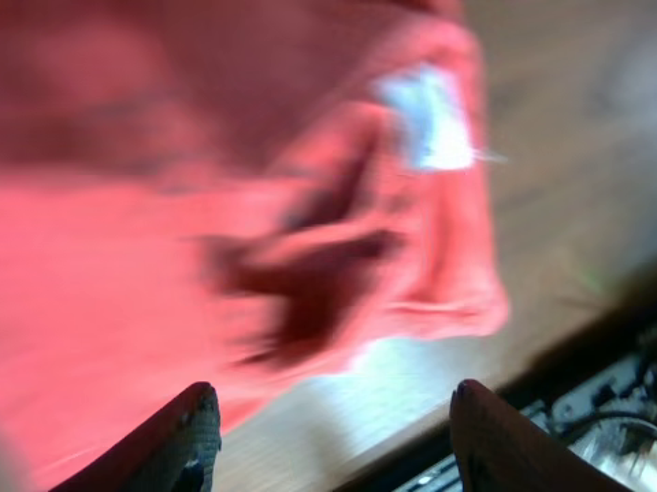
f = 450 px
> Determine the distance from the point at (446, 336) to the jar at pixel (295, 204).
This photo doesn't show any jar.
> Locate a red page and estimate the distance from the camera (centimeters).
No red page in view, so I can't say.
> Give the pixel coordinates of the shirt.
(143, 220)
